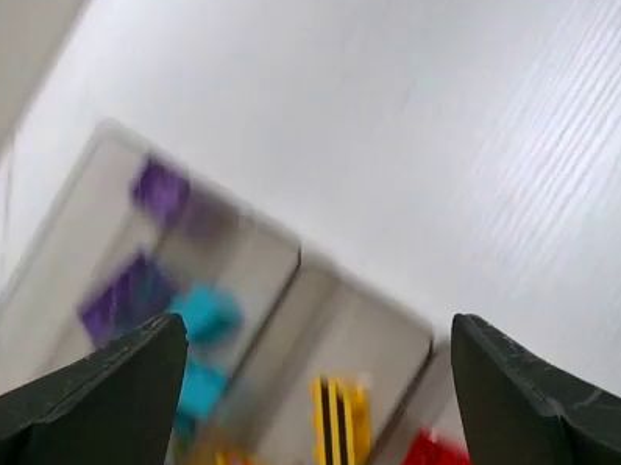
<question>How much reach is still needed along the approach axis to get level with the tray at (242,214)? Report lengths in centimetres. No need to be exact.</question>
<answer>19 centimetres ahead.</answer>
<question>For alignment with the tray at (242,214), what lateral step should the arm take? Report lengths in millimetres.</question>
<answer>It comes to 53 millimetres left.</answer>
